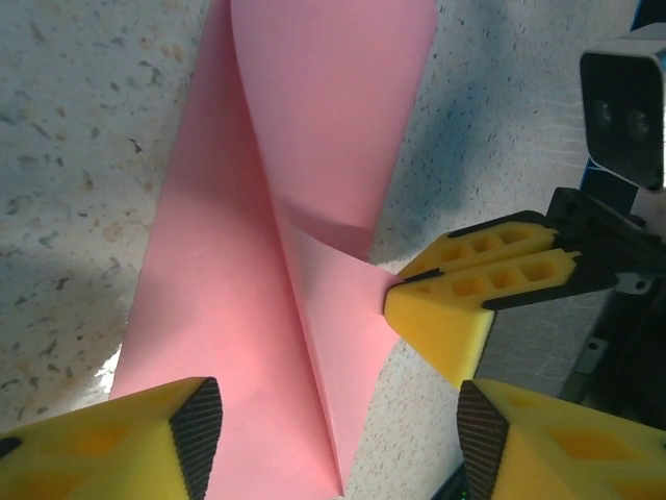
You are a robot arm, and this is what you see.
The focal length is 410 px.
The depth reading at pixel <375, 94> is 14.5 centimetres.
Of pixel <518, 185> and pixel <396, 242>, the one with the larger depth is pixel <518, 185>.
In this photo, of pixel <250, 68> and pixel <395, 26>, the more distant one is pixel <395, 26>.
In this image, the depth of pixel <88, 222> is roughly 8.3 centimetres.
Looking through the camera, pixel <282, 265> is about 13.2 centimetres away.
